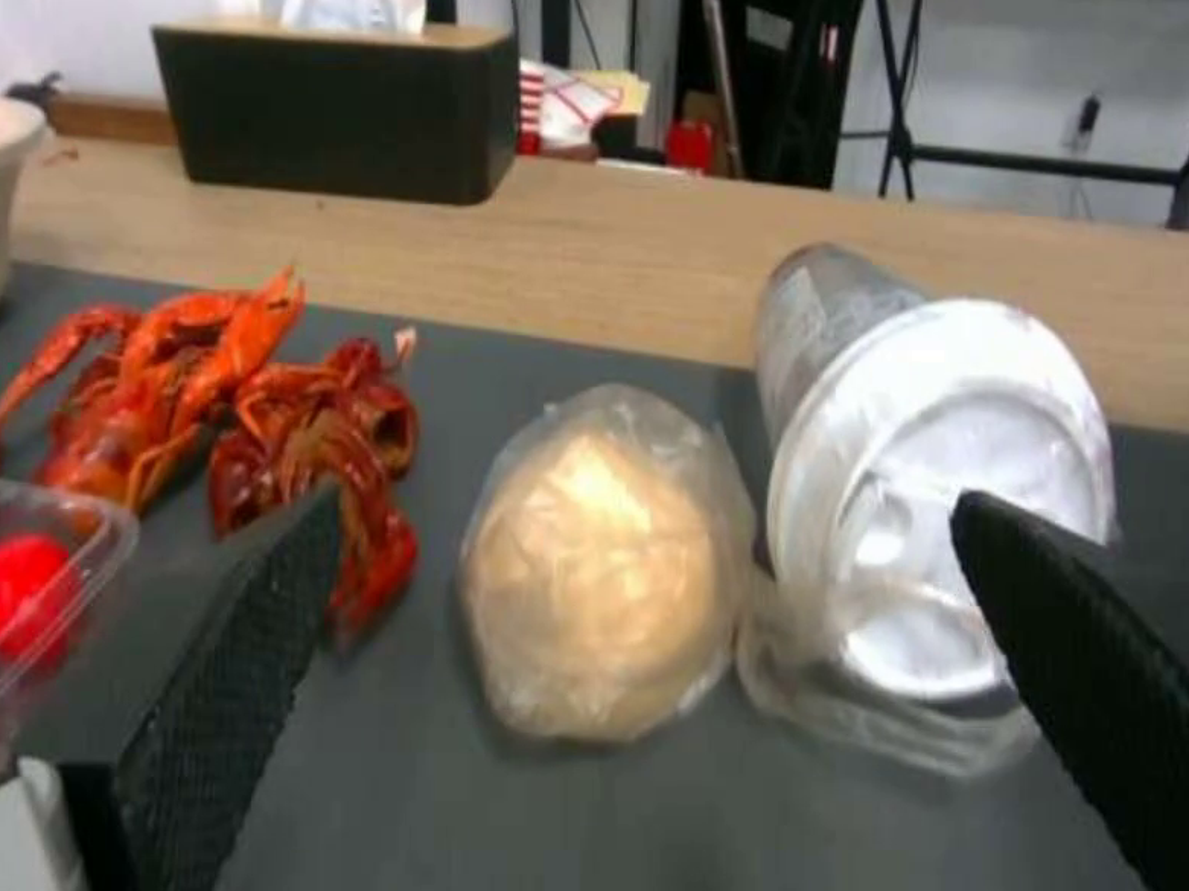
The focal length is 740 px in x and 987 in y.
Quick one: is the paper ball at (603, 562) under 4 cm wide?
Answer:
nope
In the actual world, the paper ball at (603, 562) is how far from the cup at (915, 459)? Tell me briefly.
Answer:
Straight line: 8.2 cm.
Distance of the cup at (915, 459) from the lens? Answer in a sentence.
Answer:
I'd estimate 18.3 cm.
